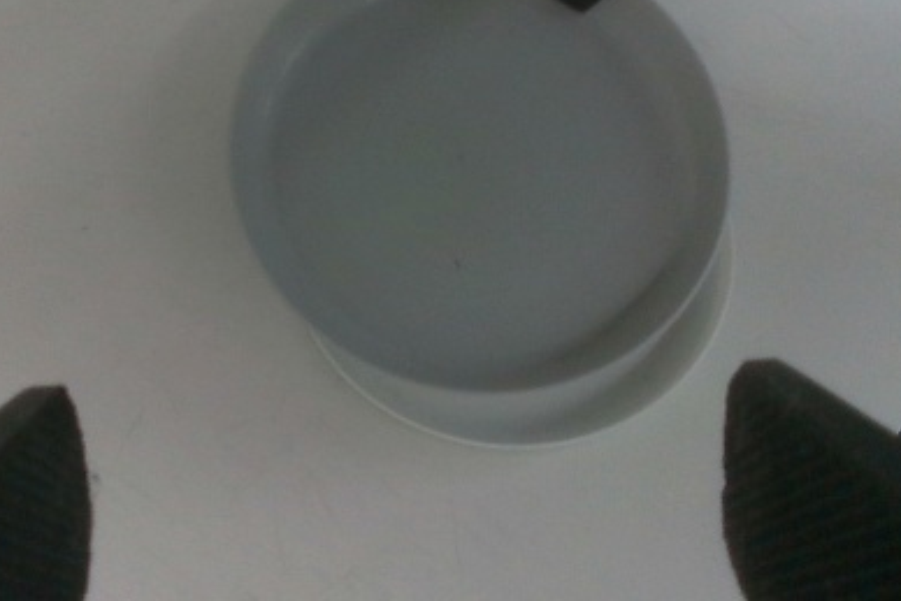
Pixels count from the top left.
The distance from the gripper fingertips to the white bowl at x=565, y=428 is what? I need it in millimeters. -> 313 mm
